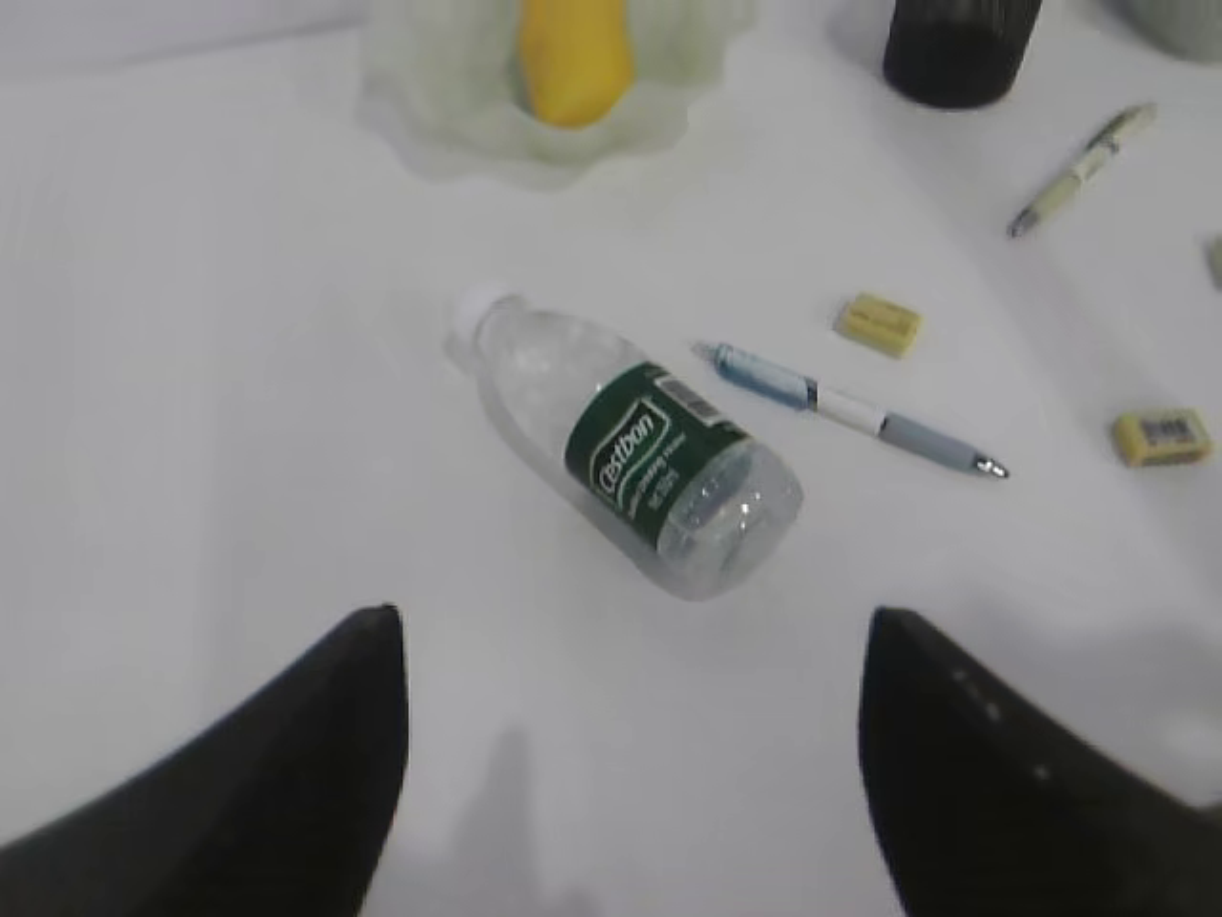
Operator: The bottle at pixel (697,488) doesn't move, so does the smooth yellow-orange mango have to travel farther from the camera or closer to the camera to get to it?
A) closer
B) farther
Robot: A
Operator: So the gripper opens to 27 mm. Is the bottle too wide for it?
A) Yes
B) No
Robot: A
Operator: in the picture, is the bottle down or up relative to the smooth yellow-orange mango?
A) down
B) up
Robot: A
